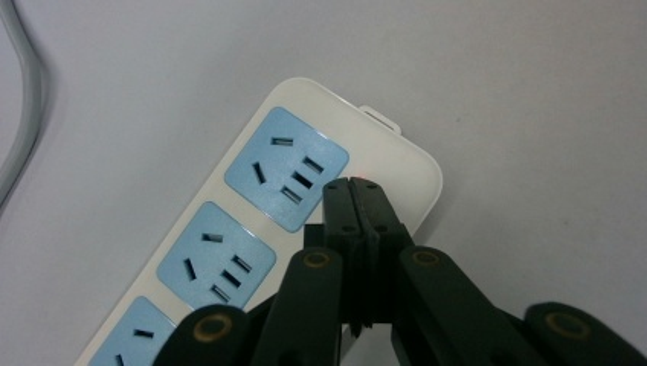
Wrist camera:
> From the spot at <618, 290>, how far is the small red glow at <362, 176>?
About 10.5 cm.
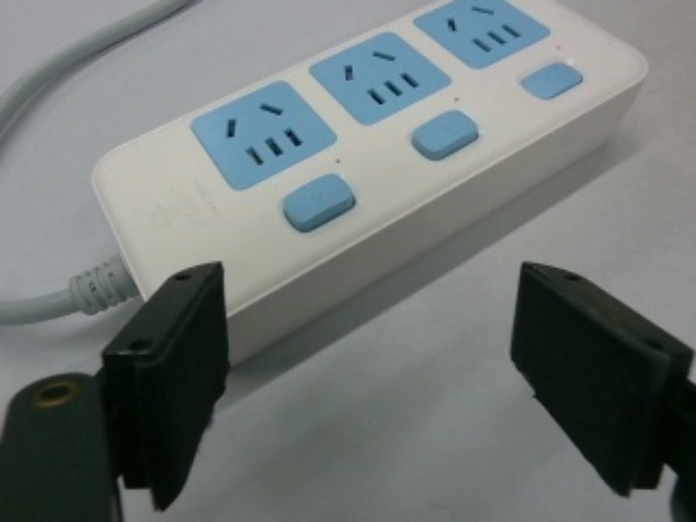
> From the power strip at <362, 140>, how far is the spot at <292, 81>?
About 3.5 cm.
